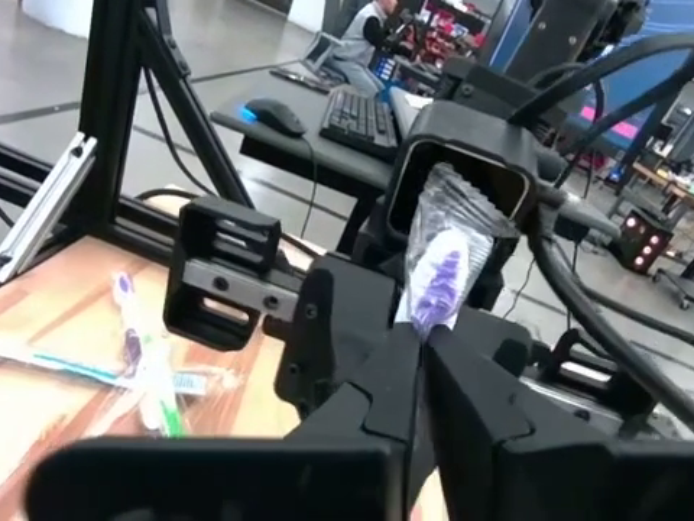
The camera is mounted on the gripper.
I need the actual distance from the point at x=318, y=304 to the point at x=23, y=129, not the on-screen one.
2752 mm.

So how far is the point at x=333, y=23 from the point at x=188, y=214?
4739 mm.

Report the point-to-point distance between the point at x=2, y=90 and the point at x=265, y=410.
2956 mm.

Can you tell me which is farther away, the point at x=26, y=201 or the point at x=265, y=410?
The point at x=26, y=201.

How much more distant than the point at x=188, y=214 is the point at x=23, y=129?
2167 mm.

